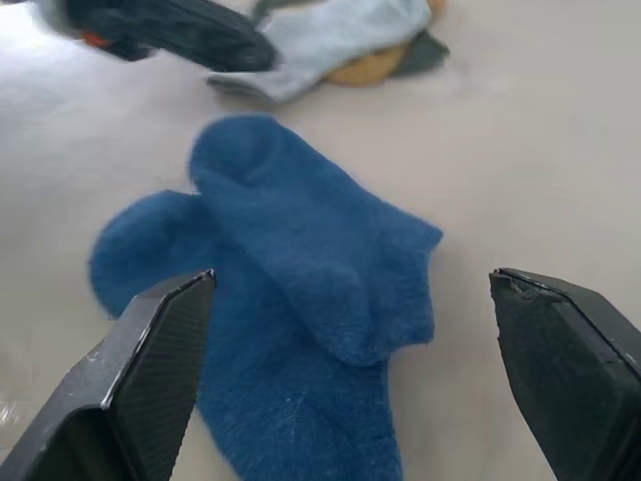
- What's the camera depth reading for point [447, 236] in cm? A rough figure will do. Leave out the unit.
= 20
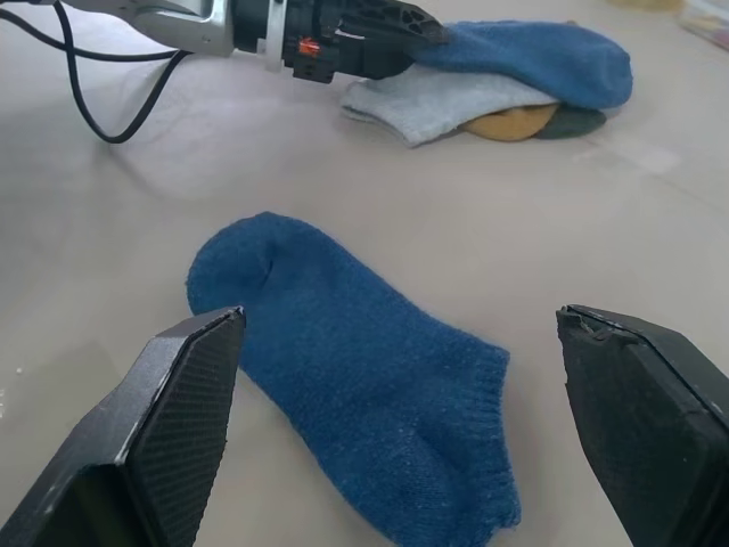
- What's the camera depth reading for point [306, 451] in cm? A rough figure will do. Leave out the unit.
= 18
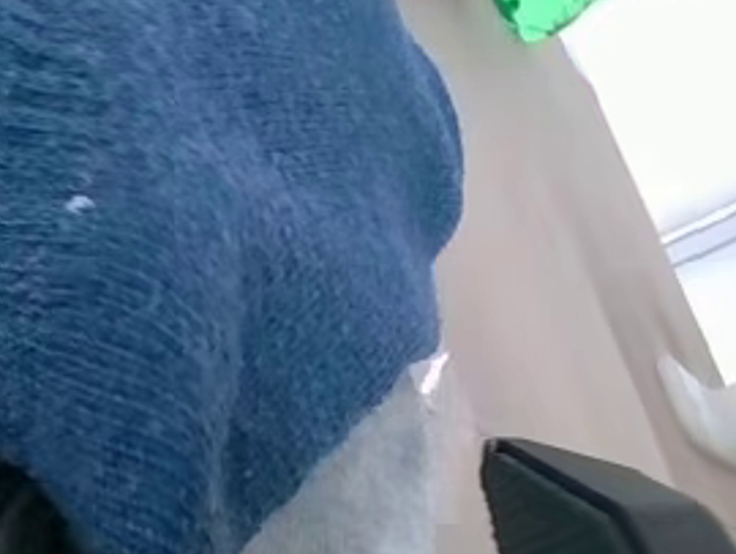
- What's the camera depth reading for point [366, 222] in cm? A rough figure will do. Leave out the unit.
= 14
